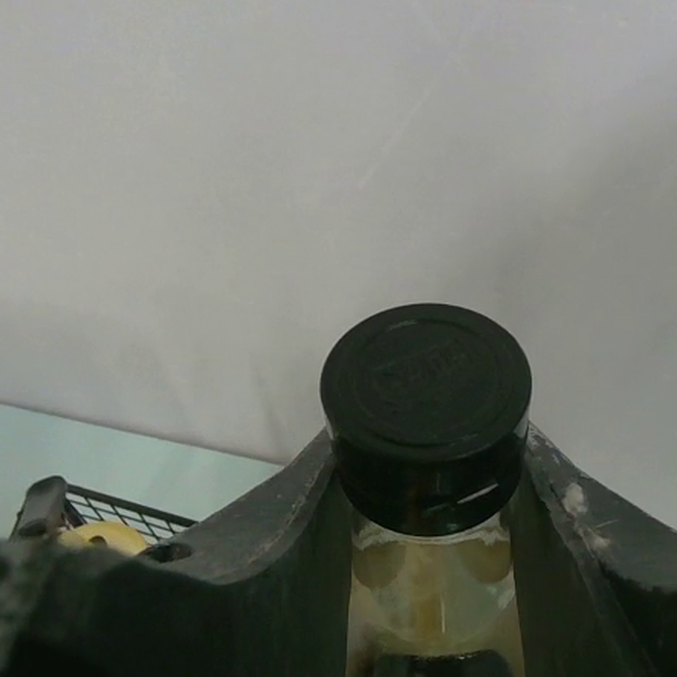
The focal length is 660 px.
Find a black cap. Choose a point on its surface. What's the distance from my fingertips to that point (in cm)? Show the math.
Where the fingertips would meet: at (434, 431), depth ≈ 14.9 cm
Black cap: at (424, 390), depth ≈ 10.0 cm
Ahead = object depth − fingertip depth = 10.0 − 14.9 = -4.9 cm
Right of the fingertips ≈ -0.1 cm
Down from the fingertips ≈ -1.2 cm
Total distance = √(ahead² + right² + down²) = √((-4.9)² + (-0.1)² + (-1.2)²) = 5.0 cm
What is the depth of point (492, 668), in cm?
13.7
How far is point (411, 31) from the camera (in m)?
0.287
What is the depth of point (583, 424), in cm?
44.3
